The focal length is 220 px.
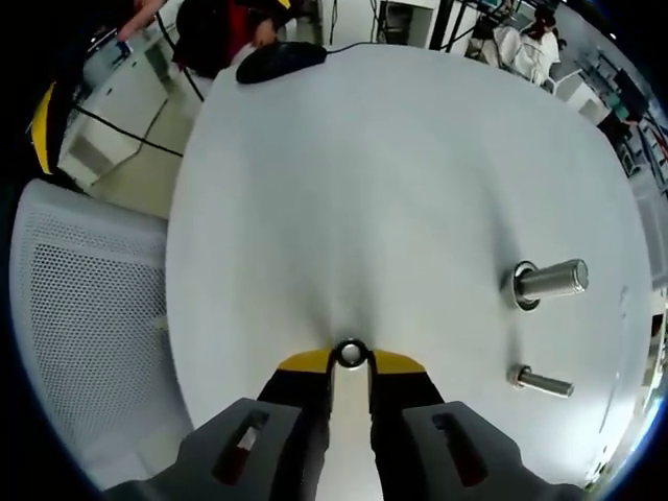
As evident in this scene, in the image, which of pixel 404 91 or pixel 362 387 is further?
pixel 404 91

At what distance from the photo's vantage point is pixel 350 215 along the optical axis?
0.139m

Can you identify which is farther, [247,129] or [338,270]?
[247,129]

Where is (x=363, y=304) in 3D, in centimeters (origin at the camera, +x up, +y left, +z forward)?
(-2.9, -1.3, 12.6)

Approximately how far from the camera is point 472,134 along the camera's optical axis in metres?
0.160

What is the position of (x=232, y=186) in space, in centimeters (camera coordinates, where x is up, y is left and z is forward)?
(5.2, 8.2, 14.7)

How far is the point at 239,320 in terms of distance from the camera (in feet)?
0.409

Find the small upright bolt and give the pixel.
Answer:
[543, 383]

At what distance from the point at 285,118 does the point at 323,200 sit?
9.4 centimetres

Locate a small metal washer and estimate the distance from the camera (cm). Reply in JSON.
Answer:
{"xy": [352, 354], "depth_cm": 11.9}

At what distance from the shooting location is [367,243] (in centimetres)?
13.5

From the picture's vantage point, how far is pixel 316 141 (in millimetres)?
155

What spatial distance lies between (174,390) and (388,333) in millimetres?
171

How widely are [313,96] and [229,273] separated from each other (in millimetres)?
174

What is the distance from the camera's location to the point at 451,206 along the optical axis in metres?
0.141

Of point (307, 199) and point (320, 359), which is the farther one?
point (307, 199)

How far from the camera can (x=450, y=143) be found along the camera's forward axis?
15.6 cm

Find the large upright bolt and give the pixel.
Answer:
(548, 280)

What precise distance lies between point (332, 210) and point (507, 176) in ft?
0.528

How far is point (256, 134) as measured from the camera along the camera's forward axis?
16.0cm
